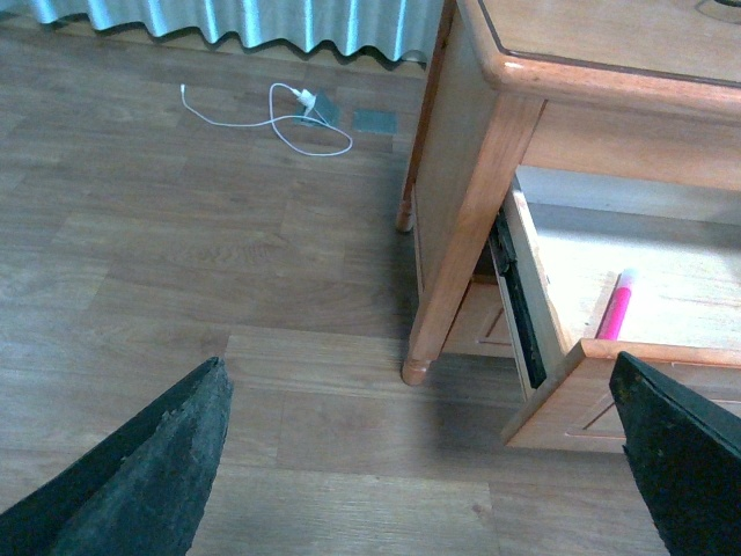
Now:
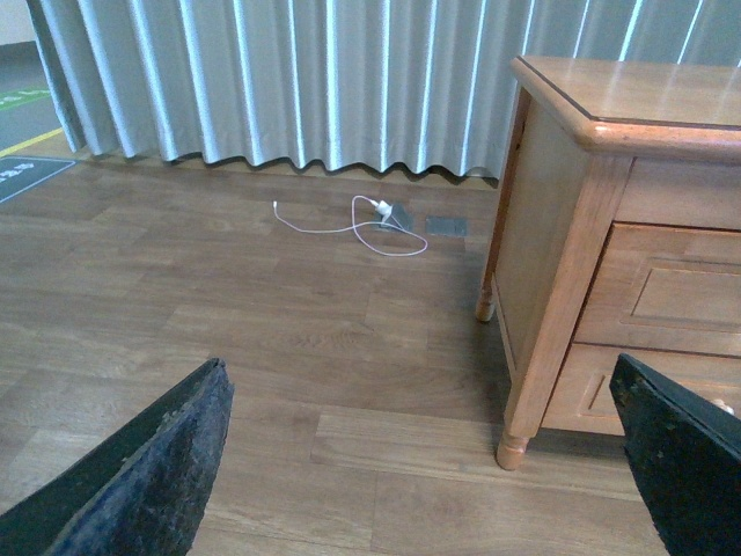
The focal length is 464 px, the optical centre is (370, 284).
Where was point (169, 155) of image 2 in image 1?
[45, 16]
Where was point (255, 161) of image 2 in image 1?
[156, 31]
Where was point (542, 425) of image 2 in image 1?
[443, 350]
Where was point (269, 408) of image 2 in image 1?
[175, 329]
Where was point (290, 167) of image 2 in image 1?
[200, 40]
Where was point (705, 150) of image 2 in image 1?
[618, 97]
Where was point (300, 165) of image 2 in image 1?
[211, 38]
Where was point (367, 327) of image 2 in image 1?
[283, 238]
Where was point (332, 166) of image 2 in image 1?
[250, 41]
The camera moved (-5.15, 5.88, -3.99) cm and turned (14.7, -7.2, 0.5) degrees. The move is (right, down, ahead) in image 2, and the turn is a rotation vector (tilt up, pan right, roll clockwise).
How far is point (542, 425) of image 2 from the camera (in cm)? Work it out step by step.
Same point in image 1: (443, 350)
Lens distortion: small
Corrected for the turn = (443, 350) rotated by (-14.7, 7.2, -0.5) degrees = (514, 482)
Disparity in y = 482 − 425 = 57 px
Pixels from centre = 482 − 284 = 198 px
Depth = (focal length × move down − pixels from centre × move ahead) / disparity = (464 × 5.88 − 198 × (-3.99)) / 57 = (2728.32 − (-790.02)) / 57 = 3518.34 / 57 = 61.7 cm
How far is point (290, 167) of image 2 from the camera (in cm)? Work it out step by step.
Same point in image 1: (200, 40)
Lens distortion: small
Corrected for the turn = (200, 40) rotated by (-14.7, 7.2, -0.5) degrees = (274, 183)
Disparity in x = 274 − 290 = -16 px
Pixels from centre = 274 − 370 = -96 px
Depth = (focal length × move right − pixels from centre × move ahead) / disparity = (464 × (-5.15) − (-96) × (-3.99)) / (-16) = (-2389.6 − 383.04) / (-16) = -2772.64 / (-16) = 173.3 cm
